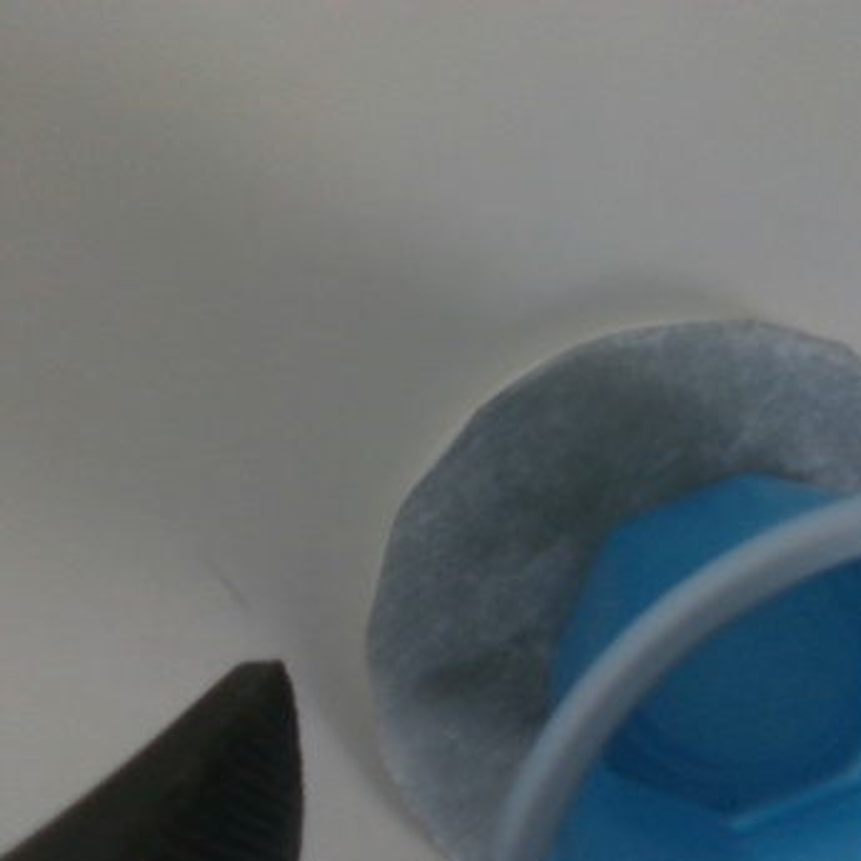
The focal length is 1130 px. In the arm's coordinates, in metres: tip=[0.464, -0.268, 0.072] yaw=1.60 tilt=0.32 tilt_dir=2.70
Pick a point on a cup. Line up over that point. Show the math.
Cup: at (762, 655)
Where the gripper would land: (556, 666)
Gap right in the image ≈ 0.029 m
Gap up in the image ≈ -0.001 m
Image right, in the arm's axes = (cos(yaw), sin(yaw)) = (cos(1.60), sin(1.60)) = (-0.029, 1.000)
Image up, in the arm's axes = (-sin(yaw), cos(yaw)) = (-1.000, -0.029)
Move = gap right × image right + gap up × image up = 0.029 × (-0.029, 1.000) + (-0.001) × (-1.000, -0.029) = (0.000, 0.029) m
Target = tip + move = (0.464, -0.268) + (0.000, 0.029) = (0.464, -0.239) m
Length of the move = √(0.000² + 0.029²) = 0.029 m
Lined up before moving (within 0.02 m)? 0.029 ≥ 0.02, so no
